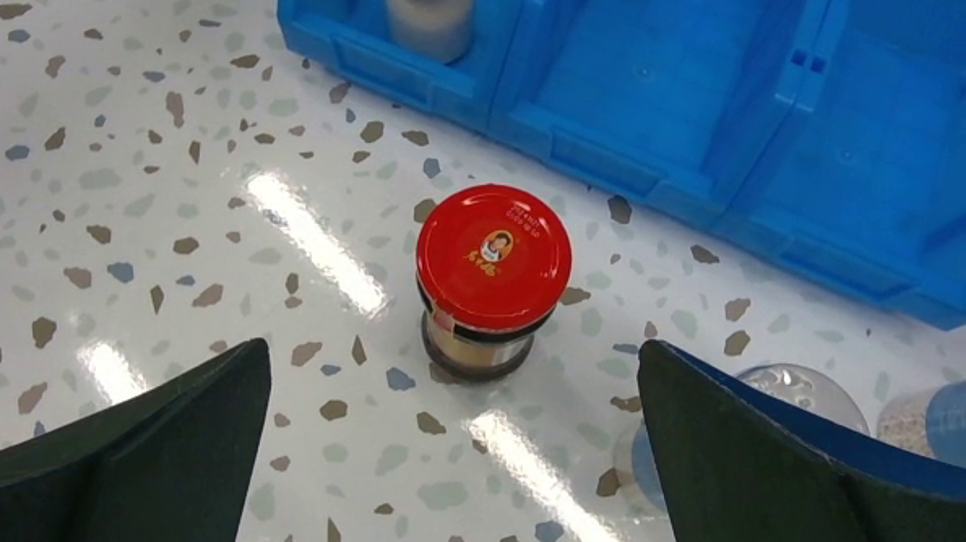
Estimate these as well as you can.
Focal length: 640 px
Projected onto the approach axis, the distance from the fingertips to the blue bin at pixel (661, 59) comes to 34cm.
The off-center distance of the bluish label at pixel (939, 432) from the gripper centerline is 25cm to the right.
The side of the gripper that the blue bin at pixel (661, 59) is on is the right.
The axial distance from the jaws to the bluish label at pixel (939, 432) is 7cm.
